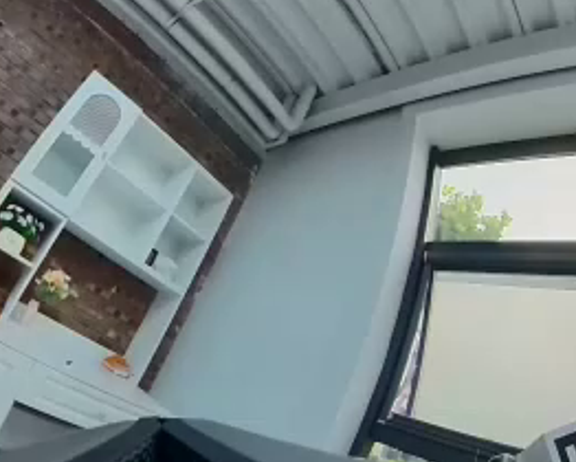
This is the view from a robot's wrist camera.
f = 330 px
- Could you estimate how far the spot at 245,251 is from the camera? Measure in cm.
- Around 211.8 cm.
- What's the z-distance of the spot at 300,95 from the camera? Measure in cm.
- Around 244.8 cm.
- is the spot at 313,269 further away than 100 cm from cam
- Yep.
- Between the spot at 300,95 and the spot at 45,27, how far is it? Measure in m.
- Around 1.744 m.
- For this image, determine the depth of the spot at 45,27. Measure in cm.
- Around 134.9 cm.
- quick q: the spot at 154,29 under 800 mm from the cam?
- Nope.
